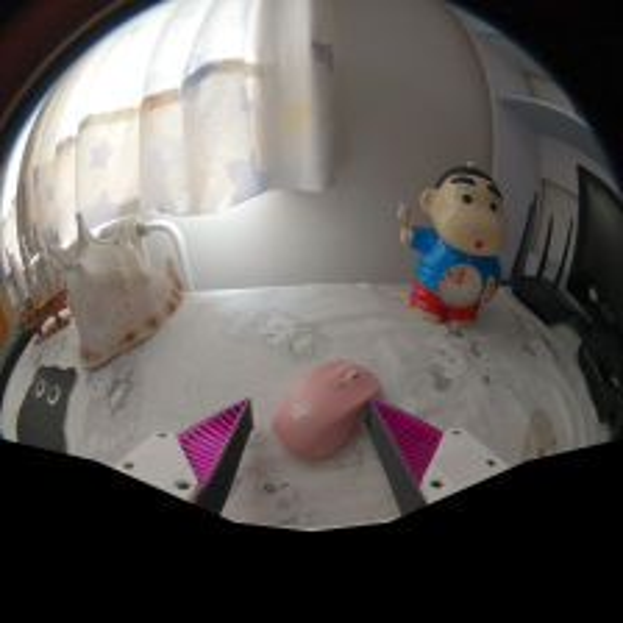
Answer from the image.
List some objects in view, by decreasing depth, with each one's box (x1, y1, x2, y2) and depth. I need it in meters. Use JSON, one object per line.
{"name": "cartoon boy figurine clock", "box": [400, 161, 506, 325], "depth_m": 0.273}
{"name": "pink computer mouse", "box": [273, 359, 381, 459], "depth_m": 0.185}

